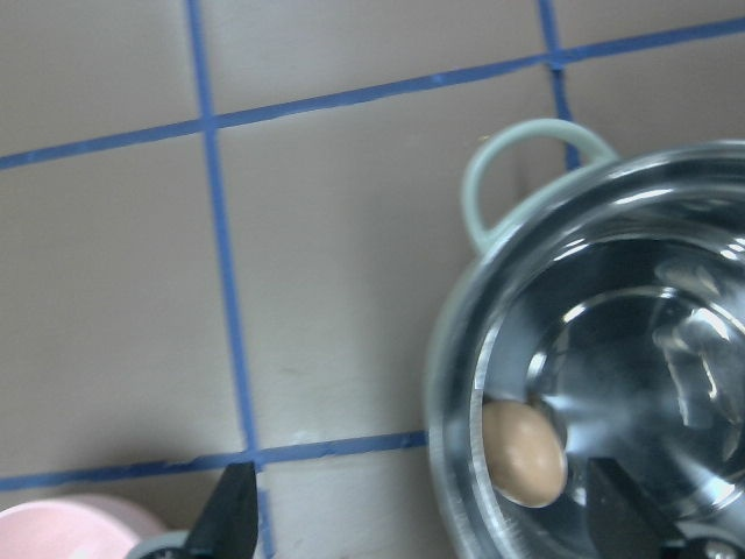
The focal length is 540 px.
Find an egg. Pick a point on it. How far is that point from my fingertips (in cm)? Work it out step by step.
Where the fingertips would meet: pixel (417, 474), depth ≈ 16.0 cm
Egg: pixel (524, 451), depth ≈ 29.7 cm
Forward = object depth − fingertip depth = 29.7 − 16.0 = 13.7 cm
Right of the fingertips ≈ 6.9 cm
Down from the fingertips ≈ 3.7 cm
Straight-line distance = √(forward² + right² + down²) = √(13.7² + 6.9² + 3.7²) = 15.8 cm
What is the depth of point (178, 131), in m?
0.412
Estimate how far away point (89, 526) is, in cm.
38.2
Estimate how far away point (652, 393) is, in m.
0.343
